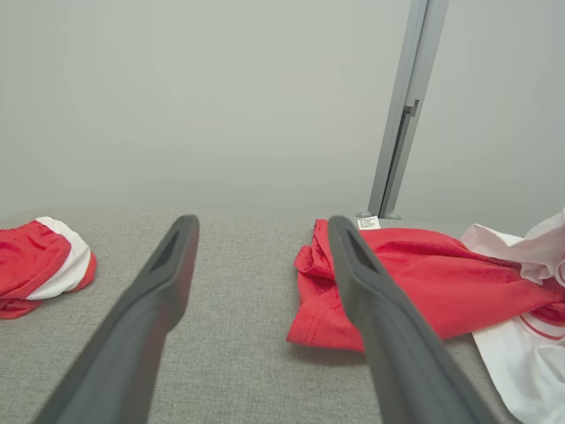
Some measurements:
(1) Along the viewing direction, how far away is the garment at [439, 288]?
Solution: About 291 mm.
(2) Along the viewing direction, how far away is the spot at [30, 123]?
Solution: About 702 mm.
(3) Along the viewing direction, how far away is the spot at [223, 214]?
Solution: About 471 mm.
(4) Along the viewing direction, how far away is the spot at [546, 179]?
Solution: About 775 mm.
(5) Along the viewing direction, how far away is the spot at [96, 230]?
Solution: About 401 mm.
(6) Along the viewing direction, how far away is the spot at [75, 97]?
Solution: About 679 mm.
